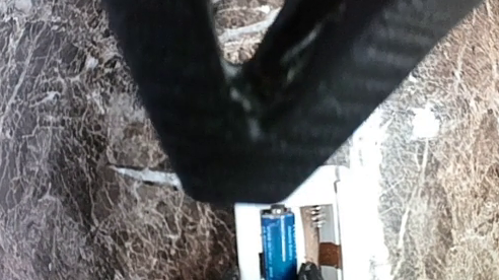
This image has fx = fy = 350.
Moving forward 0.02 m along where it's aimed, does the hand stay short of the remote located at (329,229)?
no
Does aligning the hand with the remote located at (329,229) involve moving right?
yes
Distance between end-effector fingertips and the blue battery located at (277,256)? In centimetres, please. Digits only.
1.0
